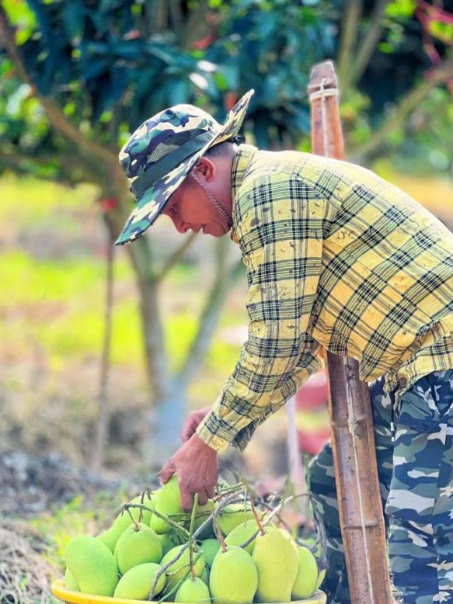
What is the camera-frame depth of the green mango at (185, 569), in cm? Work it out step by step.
Edge pixels: (175, 546), (175, 590)
Actual size across the line of sight ≈ 10.8 cm
Apparent size = 590 - 546 = 44 px
Focal length ≈ 2010 px
Depth = focal length · actual size / apparent size = 2010 · 10.8 / 44 = 493.4 cm
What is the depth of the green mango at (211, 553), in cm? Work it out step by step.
Edge pixels: (218, 539), (205, 563)
Actual size across the line of sight ≈ 6.9 cm
Apparent size = √((218 - 205)² + (563 - 539)²) = 27 px
Depth = focal length · actual size / apparent size = 2010 · 6.9 / 27 = 513.7 cm
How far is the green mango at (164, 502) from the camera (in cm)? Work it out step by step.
Edge pixels: (172, 477), (163, 534)
Actual size across the line of sight ≈ 15.4 cm
Apparent size = √((172 - 163)² + (534 - 477)²) = 58 px
Depth = focal length · actual size / apparent size = 2010 · 15.4 / 58 = 533.7 cm
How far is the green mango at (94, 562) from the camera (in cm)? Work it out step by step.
Edge pixels: (91, 536), (91, 594)
Actual size across the line of sight ≈ 14.4 cm
Apparent size = 594 - 536 = 58 px
Depth = focal length · actual size / apparent size = 2010 · 14.4 / 58 = 499.0 cm
